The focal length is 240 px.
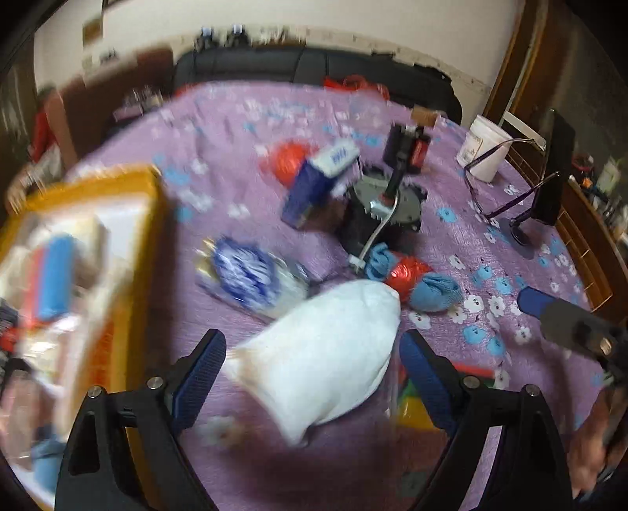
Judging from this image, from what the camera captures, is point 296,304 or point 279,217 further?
point 279,217

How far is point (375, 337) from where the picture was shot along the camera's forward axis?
126 millimetres

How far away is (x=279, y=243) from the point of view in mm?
199

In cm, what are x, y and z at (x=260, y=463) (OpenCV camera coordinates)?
(-3.0, 11.4, 10.2)

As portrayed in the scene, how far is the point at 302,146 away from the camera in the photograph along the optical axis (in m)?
0.242

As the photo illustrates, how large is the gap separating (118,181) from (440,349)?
33.2cm

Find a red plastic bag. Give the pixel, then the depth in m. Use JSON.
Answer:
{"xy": [407, 271], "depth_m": 0.161}

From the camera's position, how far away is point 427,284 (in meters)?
0.162

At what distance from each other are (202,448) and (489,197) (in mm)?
474

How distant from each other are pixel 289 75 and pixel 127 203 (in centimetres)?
133.5

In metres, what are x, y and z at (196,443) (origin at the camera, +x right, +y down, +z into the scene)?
(-0.069, 0.106, 0.101)

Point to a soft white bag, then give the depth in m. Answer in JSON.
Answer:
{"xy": [326, 358], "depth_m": 0.118}

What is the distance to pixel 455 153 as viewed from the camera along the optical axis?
0.404 meters

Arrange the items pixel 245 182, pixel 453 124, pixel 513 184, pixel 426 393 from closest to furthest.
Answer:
1. pixel 426 393
2. pixel 245 182
3. pixel 513 184
4. pixel 453 124

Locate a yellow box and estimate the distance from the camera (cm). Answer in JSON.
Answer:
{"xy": [118, 252], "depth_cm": 16.5}

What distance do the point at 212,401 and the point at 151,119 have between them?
505 mm

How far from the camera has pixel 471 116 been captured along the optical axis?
4.246 feet

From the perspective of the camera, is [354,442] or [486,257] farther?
[486,257]

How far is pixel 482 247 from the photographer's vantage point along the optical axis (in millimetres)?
233

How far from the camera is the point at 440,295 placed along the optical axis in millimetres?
161

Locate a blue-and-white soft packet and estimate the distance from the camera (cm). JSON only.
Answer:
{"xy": [247, 275], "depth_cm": 14.4}
